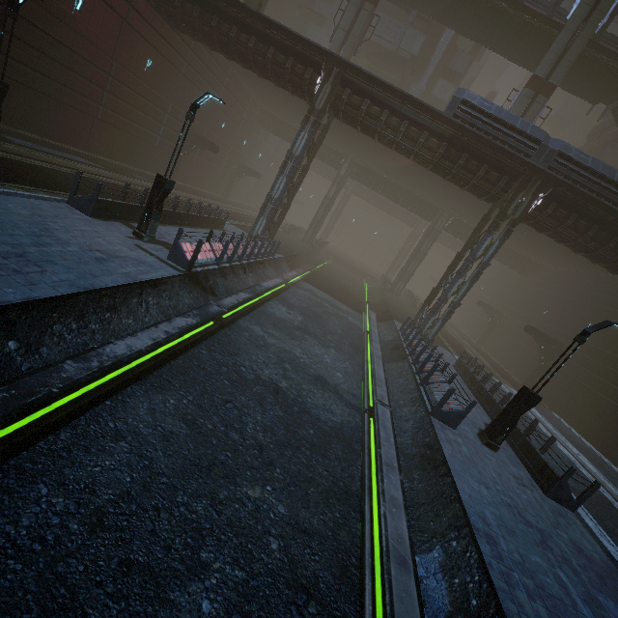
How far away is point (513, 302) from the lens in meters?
38.8

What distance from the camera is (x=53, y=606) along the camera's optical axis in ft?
11.3

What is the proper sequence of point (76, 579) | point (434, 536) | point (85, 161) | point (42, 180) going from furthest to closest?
point (85, 161)
point (42, 180)
point (434, 536)
point (76, 579)

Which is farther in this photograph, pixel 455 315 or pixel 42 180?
pixel 455 315

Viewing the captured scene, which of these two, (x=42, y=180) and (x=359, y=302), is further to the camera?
(x=359, y=302)

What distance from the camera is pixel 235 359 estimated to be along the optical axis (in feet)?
32.1

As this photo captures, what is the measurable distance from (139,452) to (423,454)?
7.76 m

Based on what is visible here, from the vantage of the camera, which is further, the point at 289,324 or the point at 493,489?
the point at 289,324

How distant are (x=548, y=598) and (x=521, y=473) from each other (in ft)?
17.4

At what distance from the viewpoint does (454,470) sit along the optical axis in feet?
27.4

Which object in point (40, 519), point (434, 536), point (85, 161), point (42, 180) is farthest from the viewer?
point (85, 161)

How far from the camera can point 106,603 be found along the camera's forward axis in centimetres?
369

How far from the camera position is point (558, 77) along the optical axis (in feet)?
82.2

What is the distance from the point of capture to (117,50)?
19.7 metres

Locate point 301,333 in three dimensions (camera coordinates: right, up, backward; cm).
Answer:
(-35, -118, -1477)

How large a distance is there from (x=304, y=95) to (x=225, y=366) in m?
18.9

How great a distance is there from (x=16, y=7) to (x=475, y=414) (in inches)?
929

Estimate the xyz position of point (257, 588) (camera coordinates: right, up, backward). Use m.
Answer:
(-0.77, -4.17, -4.61)

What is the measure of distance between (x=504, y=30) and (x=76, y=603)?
141 feet

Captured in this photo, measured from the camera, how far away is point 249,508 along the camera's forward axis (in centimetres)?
566

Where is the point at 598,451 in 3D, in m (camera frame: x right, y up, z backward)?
(18.56, -9.14, -19.83)

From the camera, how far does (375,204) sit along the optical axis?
52812mm

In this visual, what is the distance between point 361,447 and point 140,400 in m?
6.10
